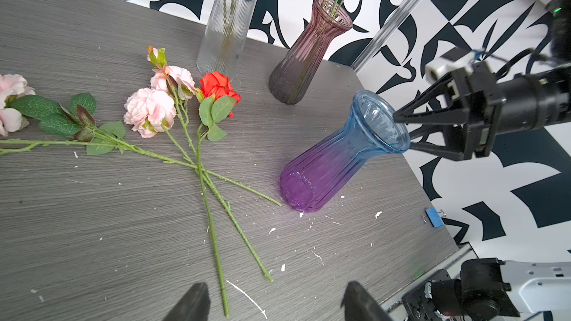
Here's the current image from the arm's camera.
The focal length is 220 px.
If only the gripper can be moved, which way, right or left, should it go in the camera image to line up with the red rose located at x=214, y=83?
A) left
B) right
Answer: A)
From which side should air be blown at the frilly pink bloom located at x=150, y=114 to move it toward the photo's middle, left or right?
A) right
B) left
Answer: B)
